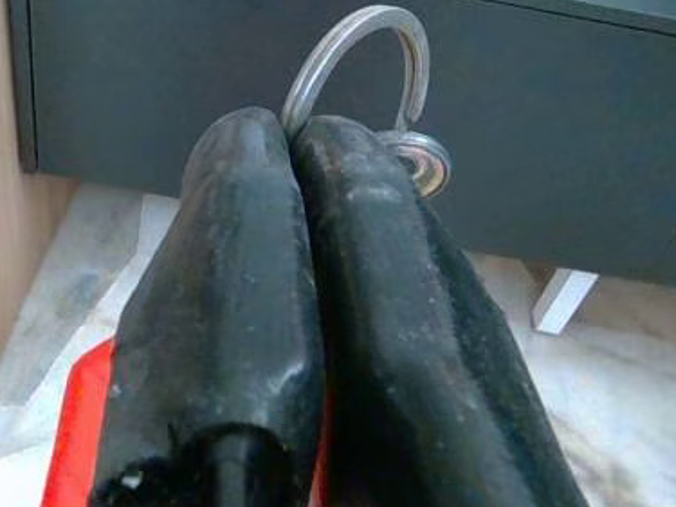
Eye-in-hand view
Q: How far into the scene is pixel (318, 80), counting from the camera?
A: approximately 96 mm
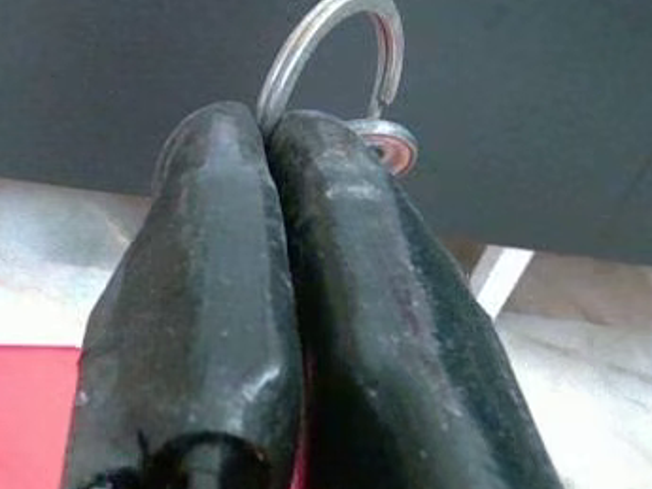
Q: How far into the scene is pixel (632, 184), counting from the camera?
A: approximately 695 mm
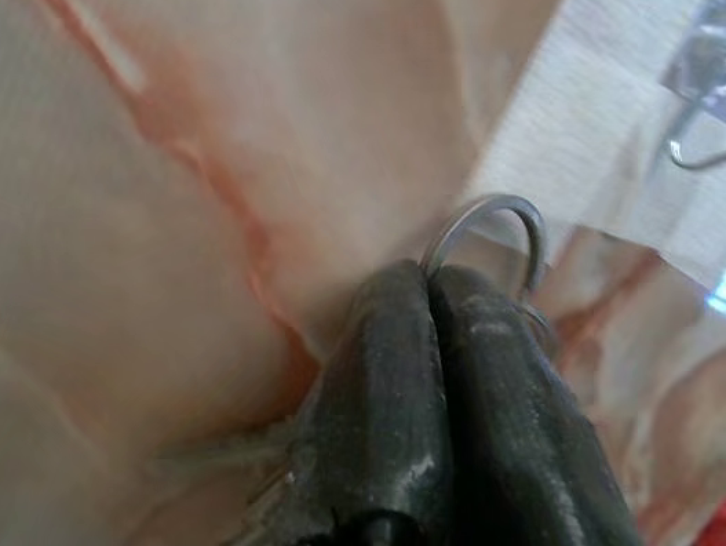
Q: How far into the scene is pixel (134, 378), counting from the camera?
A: approximately 91 mm
